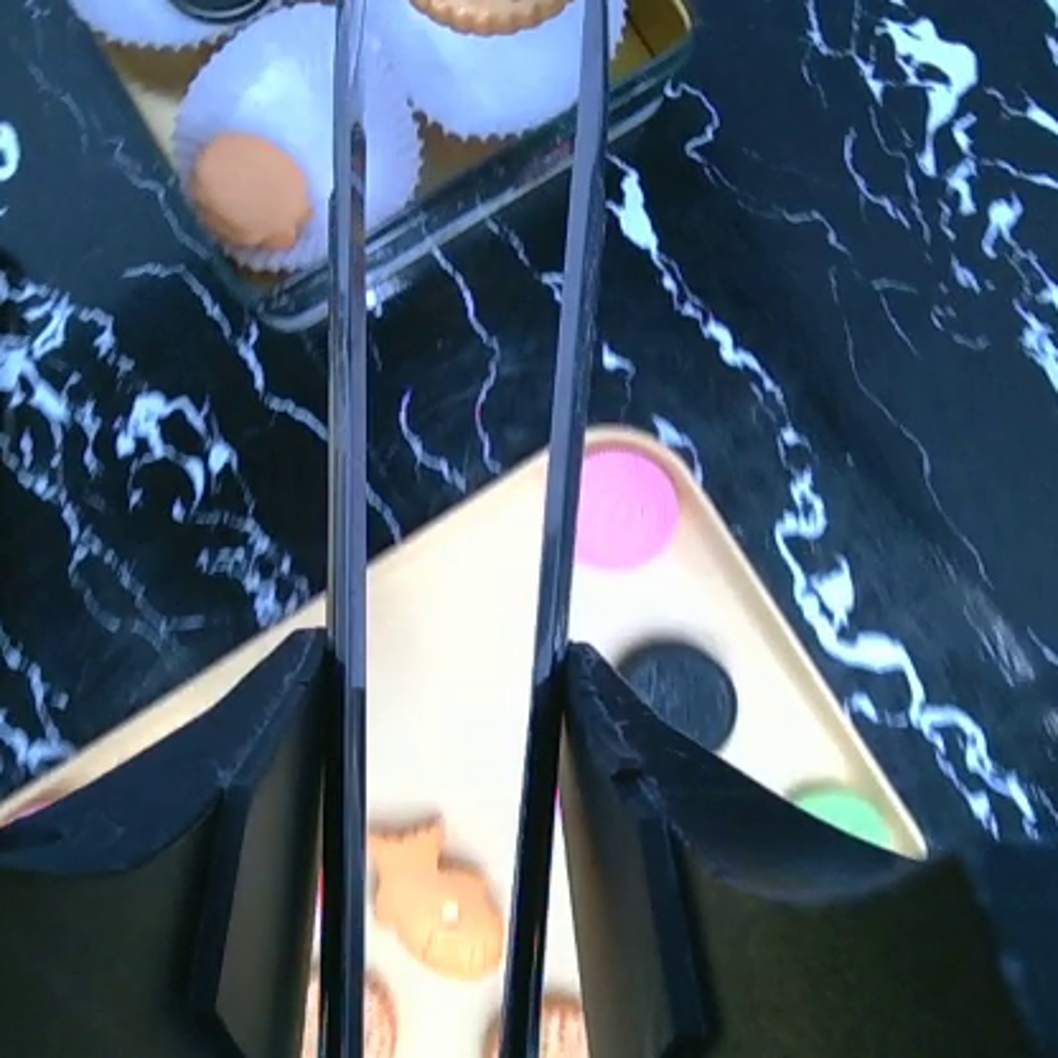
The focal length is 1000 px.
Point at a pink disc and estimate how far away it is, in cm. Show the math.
Location: (629, 497)
Edge pixels: (624, 567), (634, 453)
Apparent size = sqrt((634 - 624)**2 + (567 - 453)**2) = 114 px
Real size ~ 4.1 cm
Depth = focal length * real size / apparent size = 1000 * 4.1 / 114 = 36.0 cm
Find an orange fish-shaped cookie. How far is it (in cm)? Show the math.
Location: (433, 899)
Edge pixels: (378, 829), (488, 973)
Apparent size = sqrt((488 - 378)**2 + (973 - 829)**2) = 181 px
Real size ~ 6.3 cm
Depth = focal length * real size / apparent size = 1000 * 6.3 / 181 = 34.8 cm
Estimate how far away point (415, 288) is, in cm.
36.0
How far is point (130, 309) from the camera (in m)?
0.36
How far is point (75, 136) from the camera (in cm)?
35.5
